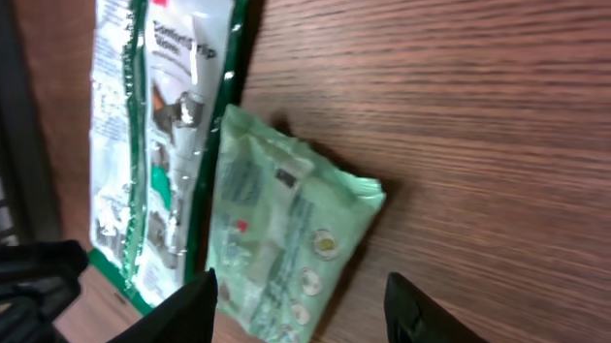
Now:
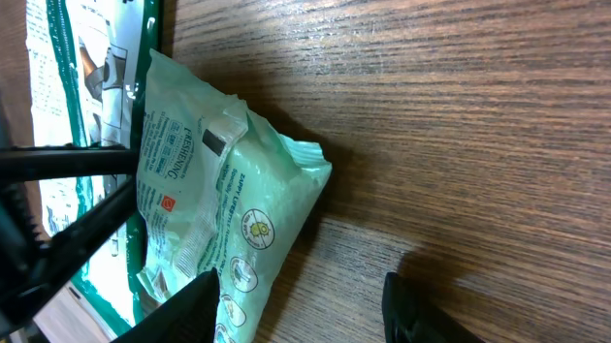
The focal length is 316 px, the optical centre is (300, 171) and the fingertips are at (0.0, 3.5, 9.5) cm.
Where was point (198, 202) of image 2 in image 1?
[267, 224]
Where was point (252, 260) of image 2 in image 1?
[319, 269]
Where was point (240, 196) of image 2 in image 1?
[308, 220]
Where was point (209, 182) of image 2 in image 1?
[280, 209]
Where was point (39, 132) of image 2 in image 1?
[96, 155]
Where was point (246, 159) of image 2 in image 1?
[314, 191]
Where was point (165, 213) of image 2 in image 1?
[238, 234]
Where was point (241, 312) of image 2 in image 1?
[307, 313]
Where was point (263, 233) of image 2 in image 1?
[329, 247]
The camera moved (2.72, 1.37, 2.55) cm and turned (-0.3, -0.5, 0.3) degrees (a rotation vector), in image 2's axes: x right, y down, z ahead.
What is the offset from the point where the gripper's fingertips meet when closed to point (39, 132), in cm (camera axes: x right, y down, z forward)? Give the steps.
In image 1: (96, 155)
Lens distortion: small
With the camera's turn undone = (96, 155) rotated by (0.3, 0.5, -0.3) degrees = (100, 154)
Disparity in x = 100 - 39 = 61 px
Pixels from centre = 100 - 300 = -200 px
Depth = (focal length · move right - pixels from centre · move ahead) / disparity = (316 · 2.72 - (-200) · 2.55) / 61 = (859.52 - (-510)) / 61 = 1369.52 / 61 = 22.5 cm
Right of the camera ≈ -18.9 cm
Down from the camera ≈ -2.9 cm
From the fingertips = (right, down, depth) - fingertips = (-18.9, -2.9, 22.5) - (0.0, 3.5, 9.5) = (-18.9, -6.4, 13.0) cm
Would closing now pinch that exact spot? no
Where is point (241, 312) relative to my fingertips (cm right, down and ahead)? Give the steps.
In image 1: (307, 313)
Lens distortion: small
With the camera's turn undone = (307, 313) rotated by (0.3, 0.5, -0.3) degrees = (310, 311)
Disparity in x = 310 - 241 = 69 px
Pixels from centre = 310 - 300 = 10 px
Depth = (focal length · move right - pixels from centre · move ahead) / disparity = (316 · 2.72 - 10 · 2.55) / 69 = (859.52 - 25.5) / 69 = 834.02 / 69 = 12.1 cm
Right of the camera = (x - centre x) · depth / focal length = (241 - 300) · 12.1 / 316 = -2.3 cm
Down from the camera = (y - centre y) · depth / focal length = (312 - 171) · 12.1 / 316 = 5.4 cm
From the fingertips = (right, down, depth) - fingertips = (-2.3, 5.4, 12.1) - (0.0, 3.5, 9.5) = (-2.3, 1.9, 2.6) cm
Would closing now pinch that exact spot? no
